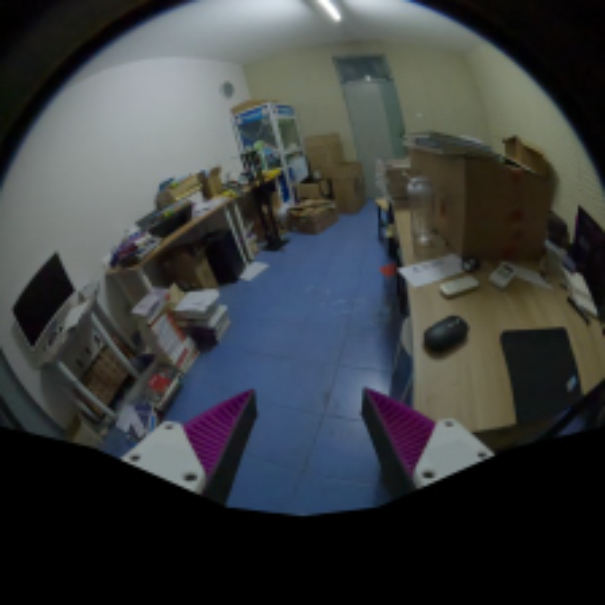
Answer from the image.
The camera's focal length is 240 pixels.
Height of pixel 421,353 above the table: 0.0 cm
